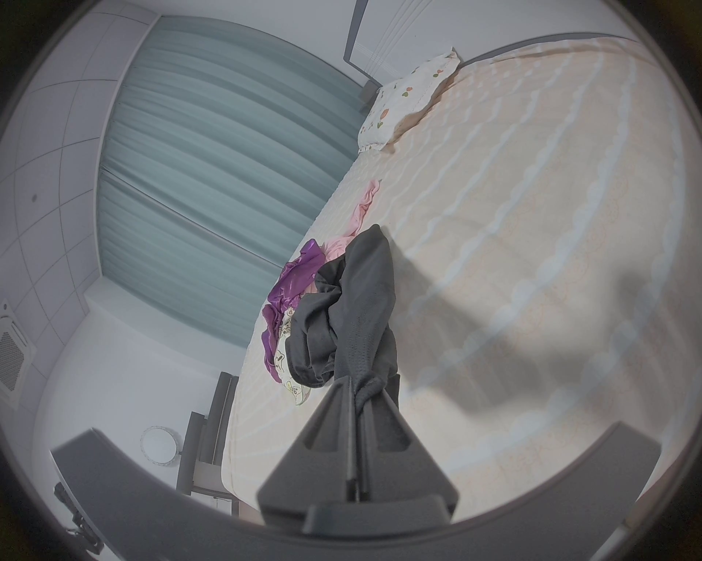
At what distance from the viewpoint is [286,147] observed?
1.23 m

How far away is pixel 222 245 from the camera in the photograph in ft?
5.31

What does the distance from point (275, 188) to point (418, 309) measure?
62.58 inches

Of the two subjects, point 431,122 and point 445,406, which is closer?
point 445,406

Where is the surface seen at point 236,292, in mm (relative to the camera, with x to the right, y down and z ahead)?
(-1304, 121, 1963)

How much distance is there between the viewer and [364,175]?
68.3 cm

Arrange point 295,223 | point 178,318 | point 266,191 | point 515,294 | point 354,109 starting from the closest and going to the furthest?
point 515,294
point 354,109
point 266,191
point 295,223
point 178,318

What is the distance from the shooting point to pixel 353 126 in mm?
1209

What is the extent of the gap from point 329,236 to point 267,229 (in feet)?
3.88

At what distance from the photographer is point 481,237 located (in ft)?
0.56

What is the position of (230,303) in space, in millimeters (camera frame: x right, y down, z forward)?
(-1453, 269, 2052)

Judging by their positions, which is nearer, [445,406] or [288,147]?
[445,406]

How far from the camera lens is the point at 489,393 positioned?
0.11 meters

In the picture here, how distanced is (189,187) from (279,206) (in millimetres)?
866

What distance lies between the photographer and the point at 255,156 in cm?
122.4

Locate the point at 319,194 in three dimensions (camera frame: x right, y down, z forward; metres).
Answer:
(-0.259, -0.721, 1.487)

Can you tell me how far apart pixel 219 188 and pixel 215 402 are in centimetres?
242.7

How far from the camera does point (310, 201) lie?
4.953ft

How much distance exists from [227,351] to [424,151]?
3.07m

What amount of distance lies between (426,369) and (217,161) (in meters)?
1.86

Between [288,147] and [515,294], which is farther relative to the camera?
[288,147]

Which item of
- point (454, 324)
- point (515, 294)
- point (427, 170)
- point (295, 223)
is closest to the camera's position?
point (515, 294)

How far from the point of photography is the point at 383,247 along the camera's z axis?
0.27 metres
